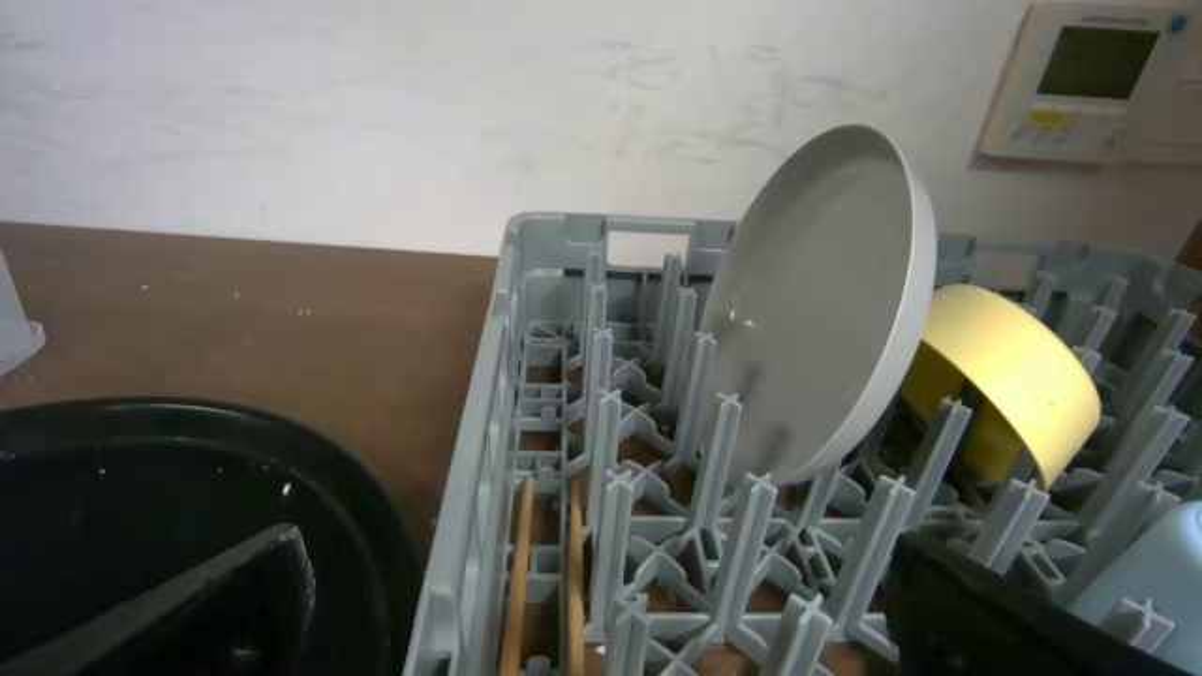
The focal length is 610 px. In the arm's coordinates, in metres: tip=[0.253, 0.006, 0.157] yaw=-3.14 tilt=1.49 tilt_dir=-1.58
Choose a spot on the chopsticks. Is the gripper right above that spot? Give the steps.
Chopsticks: pixel (523, 583)
Spot straight below the gripper: below the image
Gap right in the image ≈ -0.024 m
Gap up in the image ≈ 0.116 m
Image right, in the arm's axes = (cos(yaw), sin(yaw)) = (cos(-3.14), sin(-3.14)) = (-1.000, -0.002)
Image up, in the arm's axes = (-sin(yaw), cos(yaw)) = (0.002, -1.000)
Move = gap right × image right + gap up × image up = -0.024 × (-1.000, -0.002) + 0.116 × (0.002, -1.000) = (0.024, -0.116) m
New position = tip + move = (0.253, 0.006) + (0.024, -0.116) = (0.277, -0.110) m
Distance to move = √(0.024² + (-0.116)²) = 0.118 m
Lined up (within 0.02 m)? 0.118 ≥ 0.02, so no
